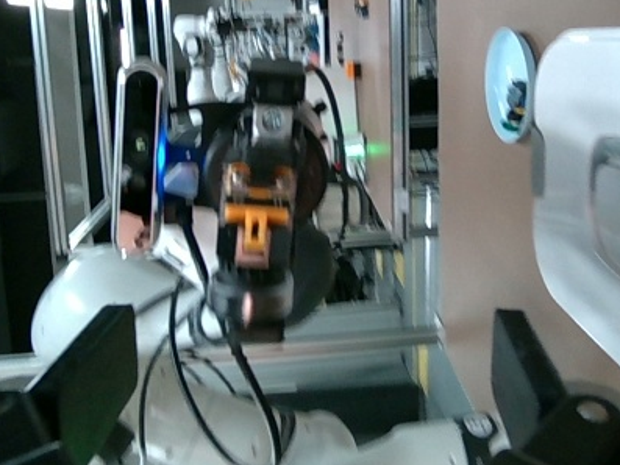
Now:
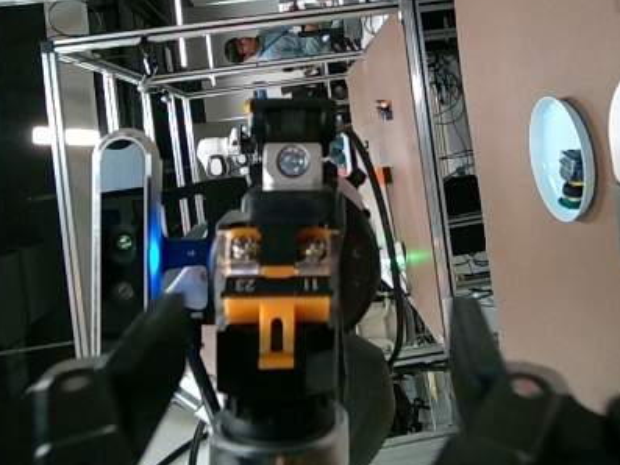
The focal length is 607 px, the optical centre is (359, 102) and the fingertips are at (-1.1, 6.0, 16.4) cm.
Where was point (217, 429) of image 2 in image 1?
[215, 279]
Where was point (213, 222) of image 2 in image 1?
[208, 136]
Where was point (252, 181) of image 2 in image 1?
[244, 128]
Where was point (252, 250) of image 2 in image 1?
[244, 179]
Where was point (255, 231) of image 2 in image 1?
[247, 167]
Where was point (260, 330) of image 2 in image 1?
[245, 227]
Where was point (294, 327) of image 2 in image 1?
[266, 227]
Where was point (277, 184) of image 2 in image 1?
[261, 137]
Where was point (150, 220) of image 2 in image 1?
[160, 130]
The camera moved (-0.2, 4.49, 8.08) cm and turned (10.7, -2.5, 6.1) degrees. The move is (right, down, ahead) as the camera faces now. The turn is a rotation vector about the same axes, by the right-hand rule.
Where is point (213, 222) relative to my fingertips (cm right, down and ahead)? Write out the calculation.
Same point in image 1: (208, 136)
Lens distortion: small
Corrected for the turn = (208, 136) rotated by (-10.7, 2.5, -6.1) degrees = (242, 266)
Parallax in y = 266 - 222 = 44 px
Pixels from centre = 266 - 102 = 164 px
Depth = (focal length * move down - pixels from centre * move ahead) / parallax = (607 * 4.49 - 164 * 8.08) / 44 = (2725.43 - 1325.12) / 44 = 1400.31 / 44 = 31.8 cm
Right of the camera = (x - centre x) * depth / focal length = (213 - 359) * 31.8 / 607 = -7.6 cm
Down from the camera = (y - centre y) * depth / focal length = (222 - 102) * 31.8 / 607 = 6.3 cm
Offset = (right, down, depth) - fingertips = (-7.6, 6.3, 31.8) - (-1.1, 6.0, 16.4) = (-6.5, 0.3, 15.4) cm
Is that point where the fingertips would close? no
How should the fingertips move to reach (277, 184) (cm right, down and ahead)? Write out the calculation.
Same point in image 1: (261, 137)
Lens distortion: small
Corrected for the turn = (261, 137) rotated by (-10.7, 2.5, -6.1) degrees = (296, 262)
Parallax in y = 262 - 184 = 78 px
Pixels from centre = 262 - 102 = 160 px
Depth = (focal length * move down - pixels from centre * move ahead) / parallax = (607 * 4.49 - 160 * 8.08) / 78 = (2725.43 - 1292.8) / 78 = 1432.63 / 78 = 18.4 cm
Right of the camera = (x - centre x) * depth / focal length = (277 - 359) * 18.4 / 607 = -2.5 cm
Down from the camera = (y - centre y) * depth / focal length = (184 - 102) * 18.4 / 607 = 2.5 cm
Offset = (right, down, depth) - fingertips = (-2.5, 2.5, 18.4) - (-1.1, 6.0, 16.4) = (-1.4, -3.5, 2.0) cm
Is that point where the fingertips would close? no
